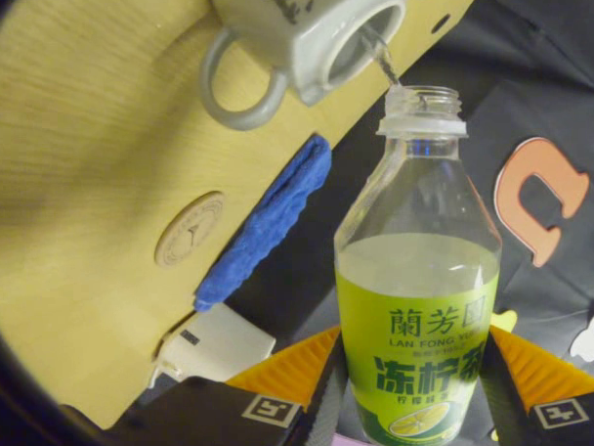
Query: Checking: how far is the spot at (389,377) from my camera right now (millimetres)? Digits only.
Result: 98
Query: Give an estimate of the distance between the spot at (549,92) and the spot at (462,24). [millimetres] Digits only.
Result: 346
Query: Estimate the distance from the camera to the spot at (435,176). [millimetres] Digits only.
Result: 91
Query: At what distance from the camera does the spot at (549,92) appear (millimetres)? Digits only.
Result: 595
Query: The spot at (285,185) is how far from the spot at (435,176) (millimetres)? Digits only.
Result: 445
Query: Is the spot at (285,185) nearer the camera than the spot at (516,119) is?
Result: yep
